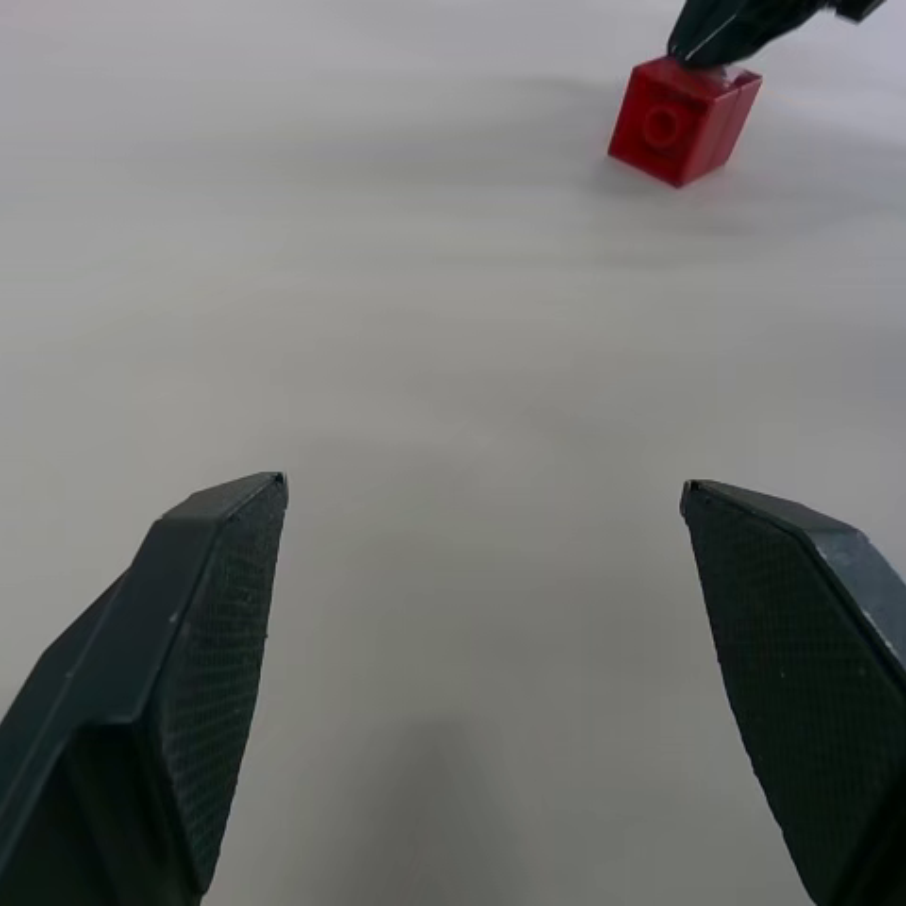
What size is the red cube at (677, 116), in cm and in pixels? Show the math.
Actual span ~ 4.1 cm
Opposite edges: (626, 99), (737, 136)
Span in the image = sqrt((737 - 626)**2 + (136 - 99)**2) = 117 px
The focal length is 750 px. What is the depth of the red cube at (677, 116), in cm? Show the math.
Distance = focal length * actual span / span in the image = 750 * 4.1 / 117 = 26.3 cm
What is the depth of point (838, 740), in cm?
6.7
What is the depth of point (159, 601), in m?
0.066
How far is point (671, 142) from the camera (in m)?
0.246
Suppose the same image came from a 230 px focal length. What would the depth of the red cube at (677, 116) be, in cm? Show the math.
Distance = focal length * actual span / span in the image = 230 * 4.1 / 117 = 8.1 cm
